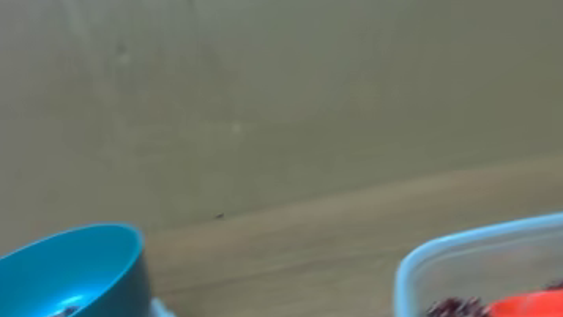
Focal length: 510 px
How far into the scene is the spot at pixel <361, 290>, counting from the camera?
43 centimetres

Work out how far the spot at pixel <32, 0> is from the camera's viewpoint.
62 centimetres

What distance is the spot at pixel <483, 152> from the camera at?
58 centimetres

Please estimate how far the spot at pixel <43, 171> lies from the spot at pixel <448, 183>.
51 centimetres

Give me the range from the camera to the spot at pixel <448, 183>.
57 centimetres

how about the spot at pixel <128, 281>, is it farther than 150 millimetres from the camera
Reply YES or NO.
YES

